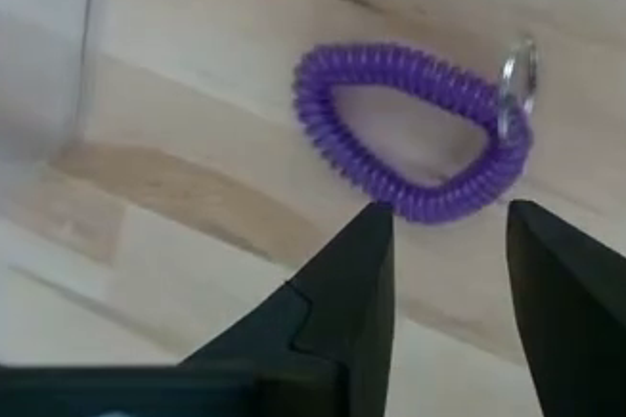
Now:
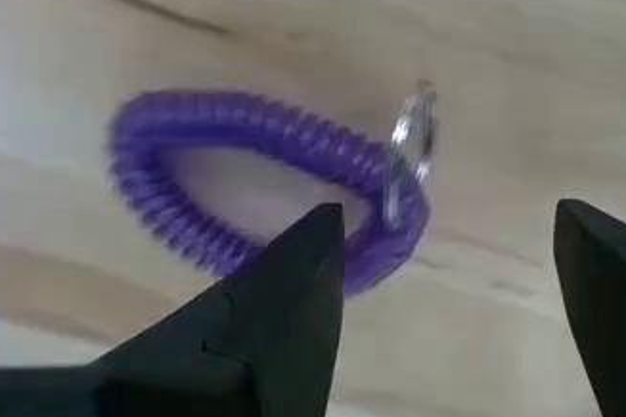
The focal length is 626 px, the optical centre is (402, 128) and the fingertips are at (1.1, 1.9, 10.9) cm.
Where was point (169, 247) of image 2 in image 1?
[331, 167]
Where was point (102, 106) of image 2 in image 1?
[286, 55]
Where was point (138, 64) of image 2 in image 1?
[312, 27]
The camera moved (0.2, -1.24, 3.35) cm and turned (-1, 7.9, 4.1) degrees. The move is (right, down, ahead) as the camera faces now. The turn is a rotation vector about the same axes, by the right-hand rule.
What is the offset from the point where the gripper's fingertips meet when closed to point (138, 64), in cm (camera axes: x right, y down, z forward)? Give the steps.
Same point in image 1: (312, 27)
Lens distortion: small
Without the rotation = (312, 27) rotated by (1, -7.9, -4.1) degrees = (213, 23)
Disparity in x = 213 - 138 = 75 px
Pixels from centre = 213 - 402 = -189 px
Depth = (focal length * move right - pixels from centre * move ahead) / disparity = (626 * 0.2 - (-189) * 3.35) / 75 = (125.2 - (-633.15)) / 75 = 758.35 / 75 = 10.1 cm
Right of the camera = (x - centre x) * depth / focal length = (138 - 402) * 10.1 / 626 = -4.3 cm
Down from the camera = (y - centre y) * depth / focal length = (64 - 128) * 10.1 / 626 = -1.0 cm
Offset = (right, down, depth) - fingertips = (-4.3, -1.0, 10.1) - (1.1, 1.9, 10.9) = (-5.4, -2.9, -0.8) cm
If I closed now, would that point be between the fingertips? no
